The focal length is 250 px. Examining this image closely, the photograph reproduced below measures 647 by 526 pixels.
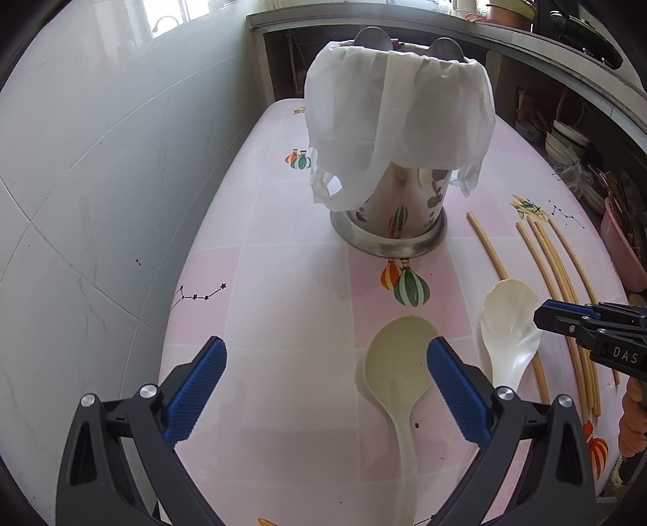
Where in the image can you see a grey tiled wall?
[81,182]

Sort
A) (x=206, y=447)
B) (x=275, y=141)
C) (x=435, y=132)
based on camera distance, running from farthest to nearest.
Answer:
(x=275, y=141), (x=206, y=447), (x=435, y=132)

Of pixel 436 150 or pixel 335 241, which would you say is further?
pixel 335 241

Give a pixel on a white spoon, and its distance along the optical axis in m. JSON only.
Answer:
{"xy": [511, 323], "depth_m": 0.165}

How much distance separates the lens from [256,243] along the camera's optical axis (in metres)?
0.233

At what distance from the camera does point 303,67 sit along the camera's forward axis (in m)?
1.151

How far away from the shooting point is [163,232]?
0.465 meters

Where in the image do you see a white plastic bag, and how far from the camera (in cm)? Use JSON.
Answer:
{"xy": [400, 109], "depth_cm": 9.4}

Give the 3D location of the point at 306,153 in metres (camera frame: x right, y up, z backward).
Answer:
(-0.023, 0.167, -0.319)

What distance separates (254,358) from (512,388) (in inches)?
8.08

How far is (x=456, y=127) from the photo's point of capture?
10.2 centimetres

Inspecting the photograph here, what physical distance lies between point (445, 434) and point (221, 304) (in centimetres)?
20.3

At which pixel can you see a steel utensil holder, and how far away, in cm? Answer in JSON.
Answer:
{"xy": [398, 218], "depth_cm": 18.8}

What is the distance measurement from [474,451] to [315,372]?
13.6cm

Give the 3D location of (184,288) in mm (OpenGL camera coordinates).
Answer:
(-132, -15, -211)

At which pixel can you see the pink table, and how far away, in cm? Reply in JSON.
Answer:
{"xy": [282, 307], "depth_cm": 19.5}

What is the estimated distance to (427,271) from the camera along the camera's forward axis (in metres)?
0.203

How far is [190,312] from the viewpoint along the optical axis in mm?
196

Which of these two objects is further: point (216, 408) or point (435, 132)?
point (216, 408)

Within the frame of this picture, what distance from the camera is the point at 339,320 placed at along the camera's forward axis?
186 mm

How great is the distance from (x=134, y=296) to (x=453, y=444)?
20.91 inches

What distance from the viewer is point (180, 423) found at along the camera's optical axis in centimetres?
6.1

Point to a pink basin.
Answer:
[623,251]
